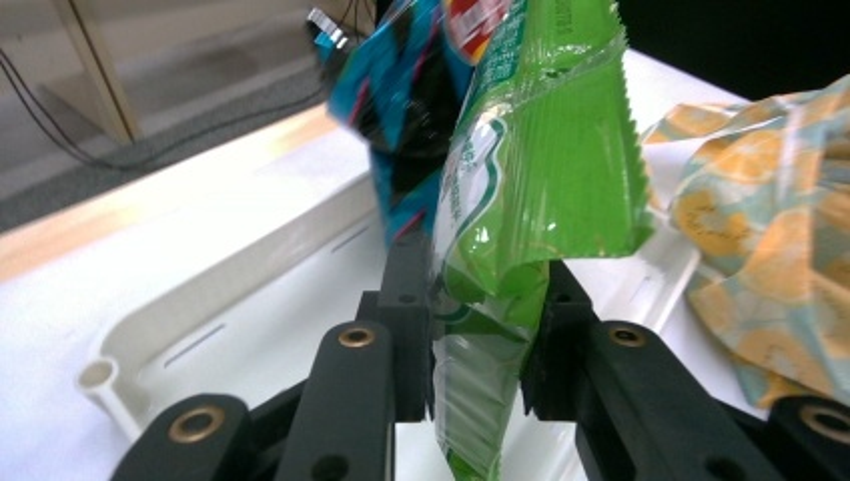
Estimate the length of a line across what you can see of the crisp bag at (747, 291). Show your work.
True size ≈ 19.7 cm
Edges: (747, 105), (747, 393)
Size in pixels = 393 − 105 = 288 px
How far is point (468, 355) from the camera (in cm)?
8.6
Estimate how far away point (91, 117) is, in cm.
131.3
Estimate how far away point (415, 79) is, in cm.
21.1
